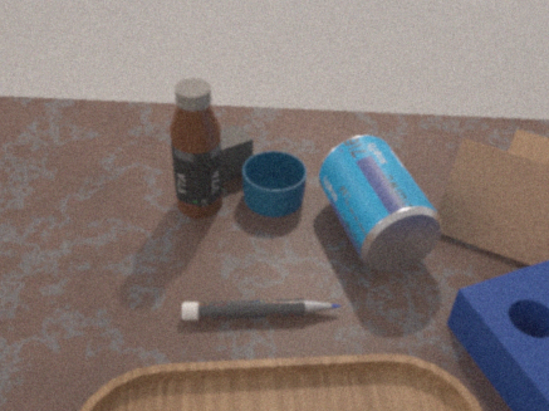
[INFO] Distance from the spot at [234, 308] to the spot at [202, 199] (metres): 0.12
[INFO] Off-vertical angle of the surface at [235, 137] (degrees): 88
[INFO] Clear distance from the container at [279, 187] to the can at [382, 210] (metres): 0.01
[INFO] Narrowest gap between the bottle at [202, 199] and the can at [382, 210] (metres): 0.09
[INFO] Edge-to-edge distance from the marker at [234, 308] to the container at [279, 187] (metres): 0.11
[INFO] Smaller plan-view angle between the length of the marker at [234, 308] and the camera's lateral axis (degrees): 4
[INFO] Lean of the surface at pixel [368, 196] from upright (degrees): 53
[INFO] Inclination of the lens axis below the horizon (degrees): 42
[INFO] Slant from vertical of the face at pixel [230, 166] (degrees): 0
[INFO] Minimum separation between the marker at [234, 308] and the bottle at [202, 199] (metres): 0.11
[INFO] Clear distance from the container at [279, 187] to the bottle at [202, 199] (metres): 0.02
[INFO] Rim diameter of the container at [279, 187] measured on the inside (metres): 0.06
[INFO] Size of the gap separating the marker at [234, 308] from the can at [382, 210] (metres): 0.04
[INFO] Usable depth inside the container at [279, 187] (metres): 0.03
